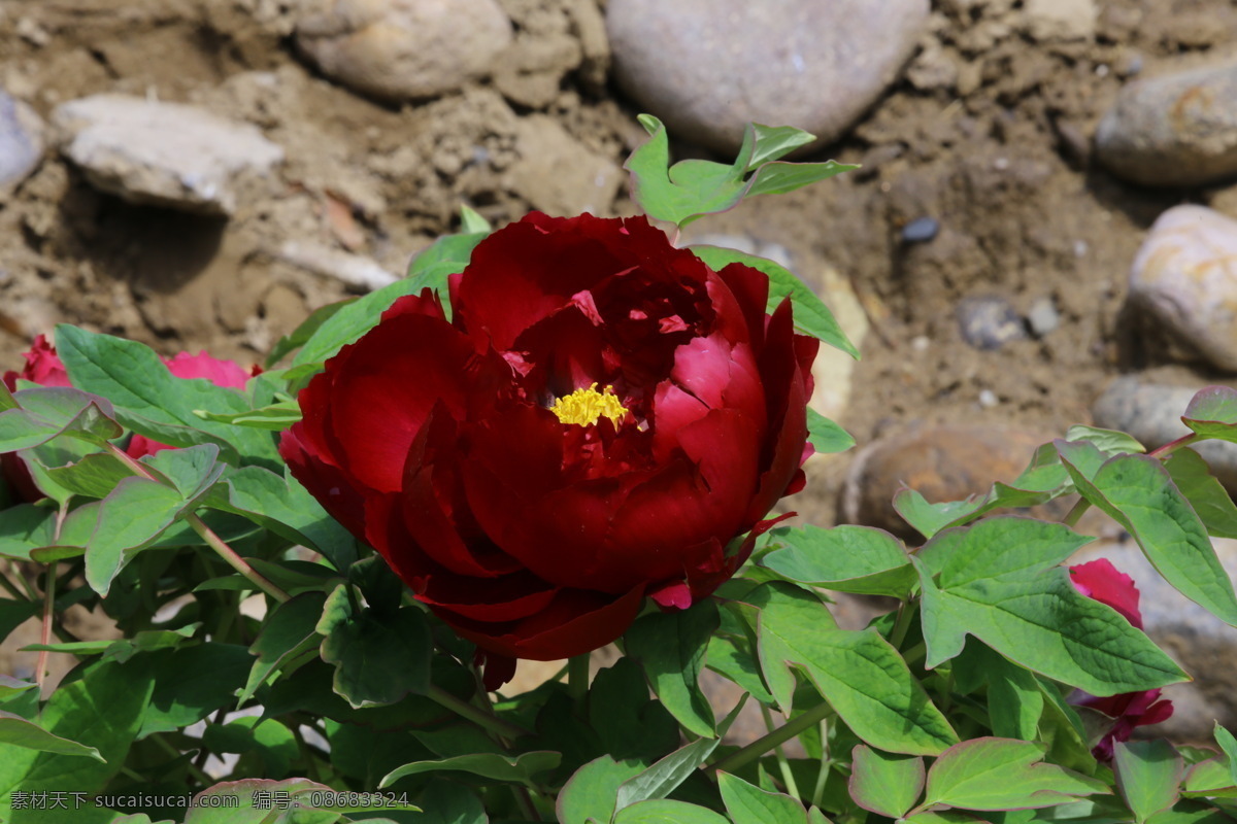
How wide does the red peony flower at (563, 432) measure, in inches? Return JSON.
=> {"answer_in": 5.4}
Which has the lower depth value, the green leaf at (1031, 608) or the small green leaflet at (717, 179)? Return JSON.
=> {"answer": "green leaf"}
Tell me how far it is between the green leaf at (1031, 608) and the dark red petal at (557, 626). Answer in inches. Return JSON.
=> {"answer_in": 5.2}
